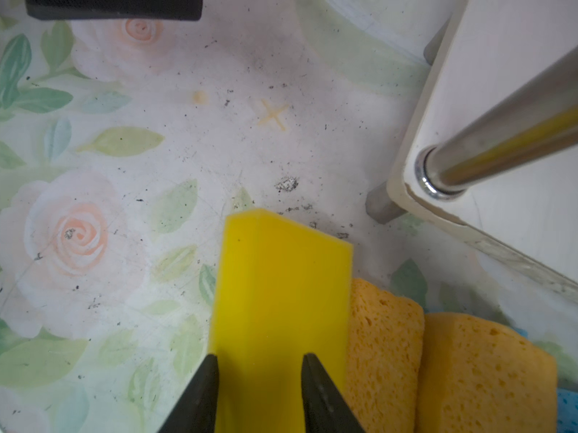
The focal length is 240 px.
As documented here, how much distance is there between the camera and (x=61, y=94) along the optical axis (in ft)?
0.593

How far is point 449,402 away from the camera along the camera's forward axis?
13.9 cm

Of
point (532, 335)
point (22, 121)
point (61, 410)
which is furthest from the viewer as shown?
point (532, 335)

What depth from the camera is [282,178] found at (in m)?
0.200

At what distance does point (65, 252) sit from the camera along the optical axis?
0.156 meters

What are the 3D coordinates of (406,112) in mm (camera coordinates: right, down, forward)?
(103, -86, 237)

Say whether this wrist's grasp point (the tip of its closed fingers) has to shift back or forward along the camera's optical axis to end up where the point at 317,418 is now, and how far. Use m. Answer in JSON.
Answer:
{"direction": "back", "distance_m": 0.021}

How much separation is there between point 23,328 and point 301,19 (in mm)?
325

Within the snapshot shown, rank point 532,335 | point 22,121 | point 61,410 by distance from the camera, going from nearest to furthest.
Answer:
1. point 61,410
2. point 22,121
3. point 532,335

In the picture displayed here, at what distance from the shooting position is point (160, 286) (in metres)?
0.163

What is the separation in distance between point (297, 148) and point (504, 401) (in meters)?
0.196

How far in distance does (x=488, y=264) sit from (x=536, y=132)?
15.4cm

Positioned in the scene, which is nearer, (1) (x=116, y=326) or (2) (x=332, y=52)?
(1) (x=116, y=326)

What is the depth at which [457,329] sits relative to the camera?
0.151 metres

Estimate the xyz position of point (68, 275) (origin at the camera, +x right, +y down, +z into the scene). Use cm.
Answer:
(-15.6, 3.9, 15.3)

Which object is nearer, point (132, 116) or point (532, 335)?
point (132, 116)

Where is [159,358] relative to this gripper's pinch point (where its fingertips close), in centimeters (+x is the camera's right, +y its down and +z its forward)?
(-7.7, 3.6, 6.2)

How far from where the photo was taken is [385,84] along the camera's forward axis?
0.240 m

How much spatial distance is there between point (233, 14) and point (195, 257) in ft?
0.691

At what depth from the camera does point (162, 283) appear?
0.164 metres

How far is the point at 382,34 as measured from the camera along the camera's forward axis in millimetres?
253

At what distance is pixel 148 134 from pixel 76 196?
69mm

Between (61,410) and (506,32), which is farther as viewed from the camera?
(506,32)

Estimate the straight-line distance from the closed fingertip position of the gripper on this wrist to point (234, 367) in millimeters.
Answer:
14

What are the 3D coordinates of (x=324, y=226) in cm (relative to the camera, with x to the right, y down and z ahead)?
(2.7, 0.8, 19.7)

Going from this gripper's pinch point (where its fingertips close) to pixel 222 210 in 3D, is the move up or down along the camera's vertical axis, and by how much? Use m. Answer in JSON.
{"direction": "up", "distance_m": 0.059}

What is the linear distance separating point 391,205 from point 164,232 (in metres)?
0.164
